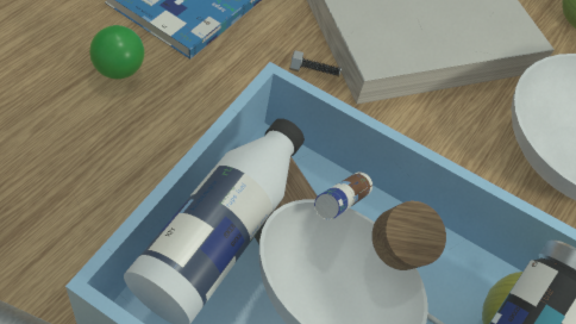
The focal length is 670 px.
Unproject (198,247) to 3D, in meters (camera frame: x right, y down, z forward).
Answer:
(-0.061, 0.057, 0.452)

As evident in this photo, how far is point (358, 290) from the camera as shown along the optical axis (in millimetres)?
534

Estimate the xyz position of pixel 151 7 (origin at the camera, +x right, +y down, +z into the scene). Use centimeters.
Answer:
(-14.4, -16.3, 69.4)

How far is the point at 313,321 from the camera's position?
493mm

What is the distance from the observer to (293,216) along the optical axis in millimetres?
522

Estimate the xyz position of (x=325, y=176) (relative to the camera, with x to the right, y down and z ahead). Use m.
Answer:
(0.034, 0.013, 0.619)

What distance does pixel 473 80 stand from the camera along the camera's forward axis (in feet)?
2.325

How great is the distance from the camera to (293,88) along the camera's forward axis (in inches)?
23.05

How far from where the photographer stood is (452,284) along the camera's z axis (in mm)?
576

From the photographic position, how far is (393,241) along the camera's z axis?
494 mm

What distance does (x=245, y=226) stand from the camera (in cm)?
47.7

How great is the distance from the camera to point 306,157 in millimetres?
628
